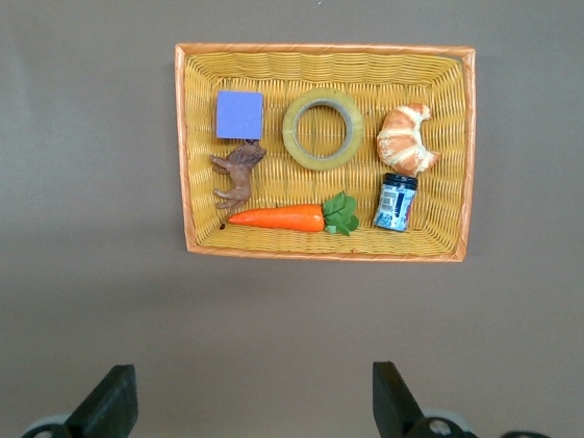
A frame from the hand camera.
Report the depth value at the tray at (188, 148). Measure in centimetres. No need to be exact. The tray at (188, 148) sits 55 cm from the camera.
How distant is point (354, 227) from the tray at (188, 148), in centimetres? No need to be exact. Straight-line distance, the tray at (188, 148) to point (354, 227): 26 cm.
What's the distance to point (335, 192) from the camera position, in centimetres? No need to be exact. The distance from the camera to point (335, 192) is 60 cm.
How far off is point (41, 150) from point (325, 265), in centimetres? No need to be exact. The distance separating point (325, 265) and point (41, 150) is roughly 47 cm.
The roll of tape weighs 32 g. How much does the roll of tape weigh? 32 g
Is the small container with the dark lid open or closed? Closed
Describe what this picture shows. A yellow wicker basket on a grey surface holds a blue block, a roll of tape, a croissant, a brown animal figurine, a carrot and a small blue container with a dark lid, with two black gripper fingers at the bottom edge.
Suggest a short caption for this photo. Assorted small items in a wicker basket
